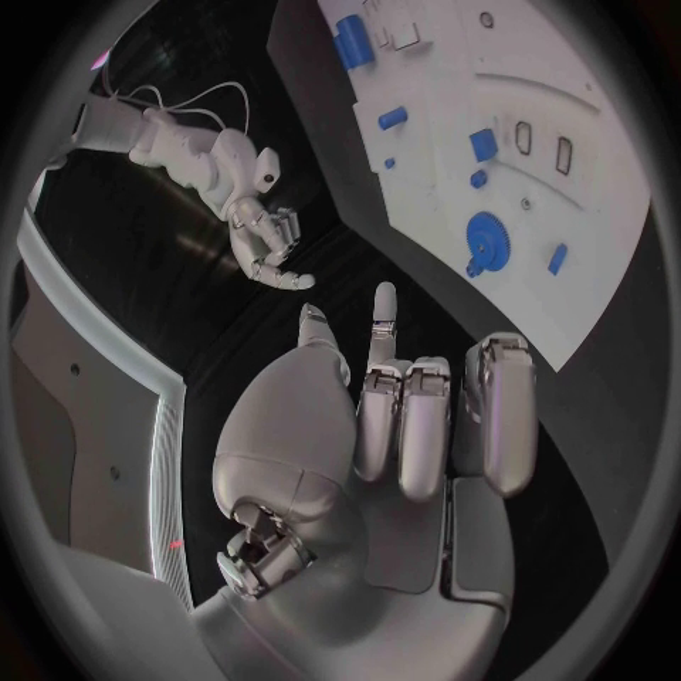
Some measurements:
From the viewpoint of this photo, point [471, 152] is 137 millimeters away.
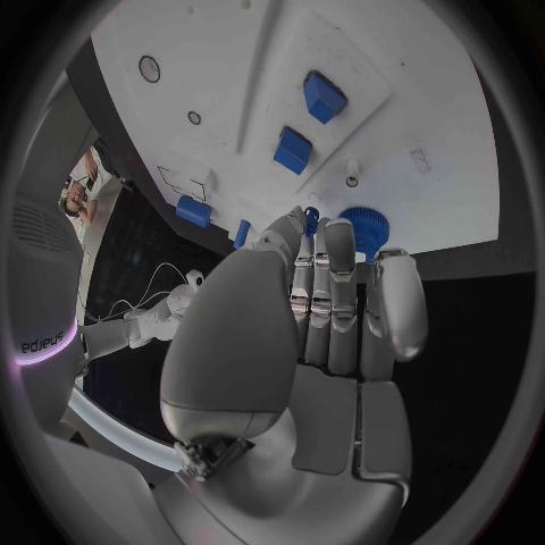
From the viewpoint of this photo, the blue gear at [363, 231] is 141 millimeters away.
